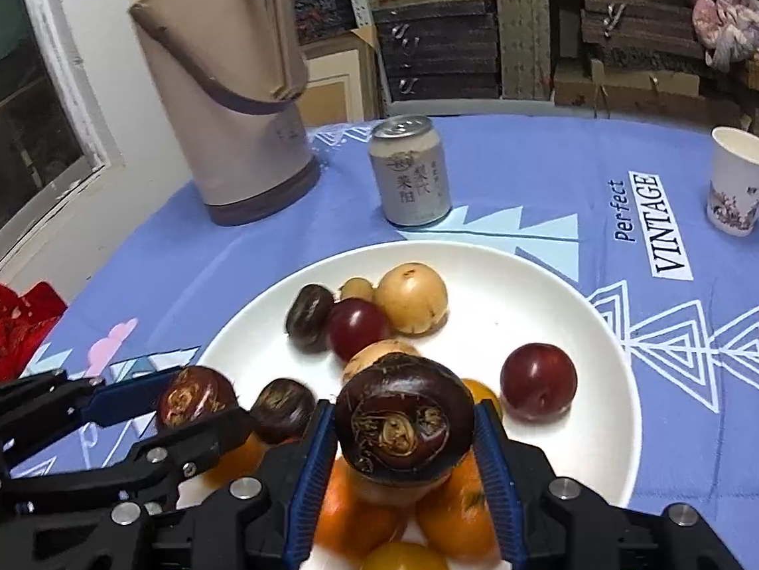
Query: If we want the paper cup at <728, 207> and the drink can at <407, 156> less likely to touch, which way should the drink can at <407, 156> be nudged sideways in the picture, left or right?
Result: Left.
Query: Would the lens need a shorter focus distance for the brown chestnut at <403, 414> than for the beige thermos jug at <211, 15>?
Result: Yes.
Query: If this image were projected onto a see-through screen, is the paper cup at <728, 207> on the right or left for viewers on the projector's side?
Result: Right.
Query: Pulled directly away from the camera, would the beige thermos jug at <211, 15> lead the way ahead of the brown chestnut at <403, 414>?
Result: Yes.
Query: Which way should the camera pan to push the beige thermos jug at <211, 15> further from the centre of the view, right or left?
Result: Right.
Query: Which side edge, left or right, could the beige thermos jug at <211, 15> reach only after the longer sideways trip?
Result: Right.
